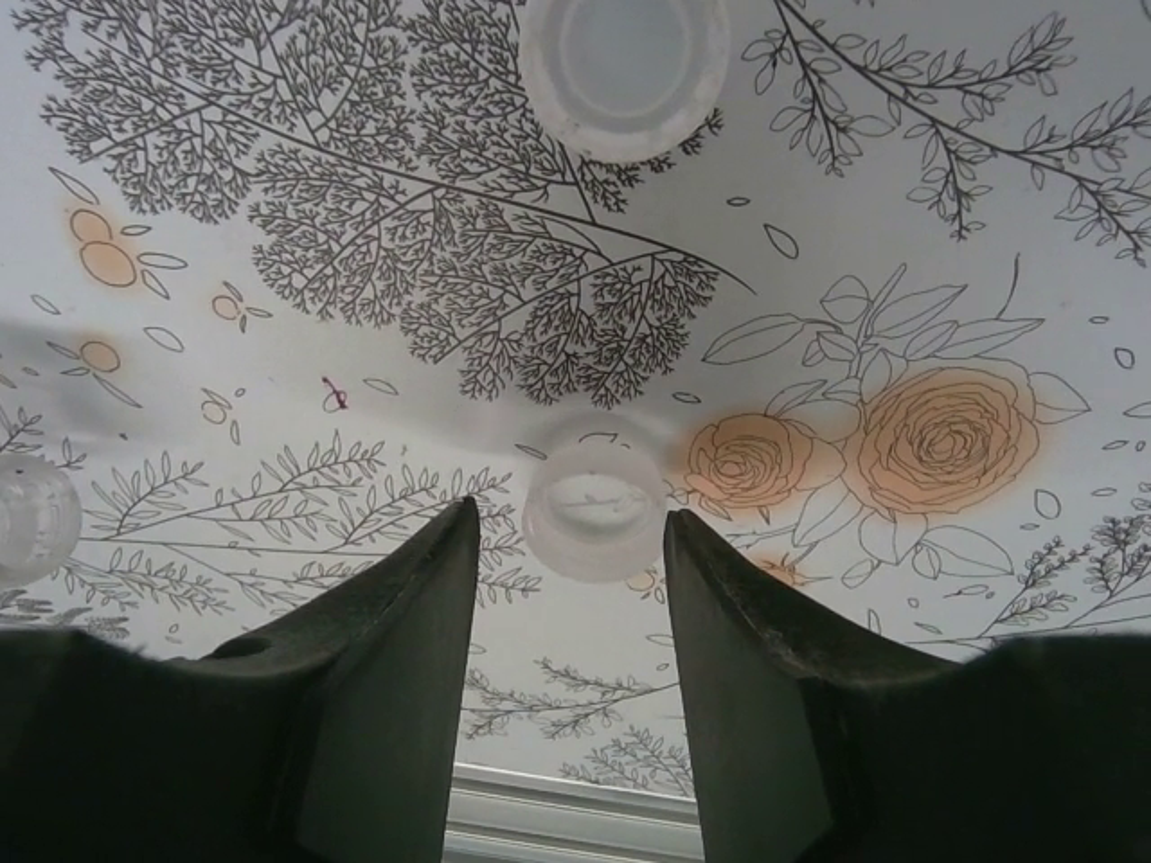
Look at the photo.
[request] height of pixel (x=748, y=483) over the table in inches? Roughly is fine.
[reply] Relative to the table, the height of pixel (x=748, y=483) is 0 inches.
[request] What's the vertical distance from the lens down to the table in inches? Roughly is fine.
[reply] The camera is 5 inches above the table.
